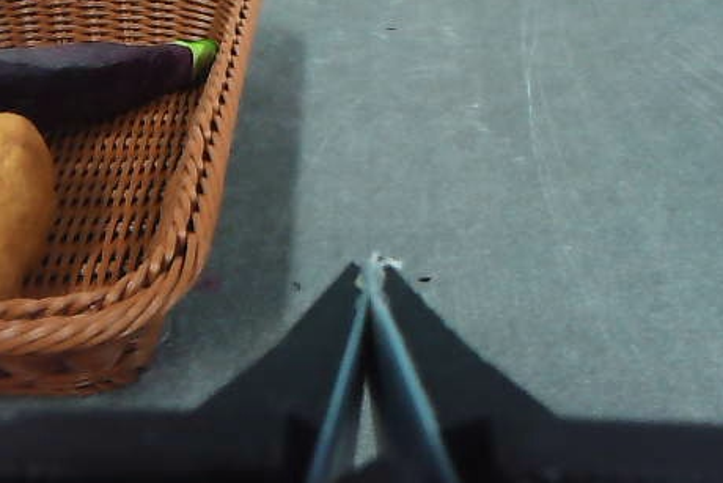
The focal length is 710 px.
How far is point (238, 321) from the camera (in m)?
0.28
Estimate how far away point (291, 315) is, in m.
0.28
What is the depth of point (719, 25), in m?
0.50
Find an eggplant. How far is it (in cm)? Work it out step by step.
Pixel: (62, 84)
Edge pixels: (53, 46), (55, 127)
Size in pixels = sqrt((55 - 53)**2 + (127 - 46)**2) = 81 px
Real size ~ 3.7 cm
Distance from the camera = focal length * real size / size in pixels = 710 * 3.7 / 81 = 32.4 cm
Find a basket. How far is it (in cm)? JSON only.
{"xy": [142, 173], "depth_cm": 33.1}
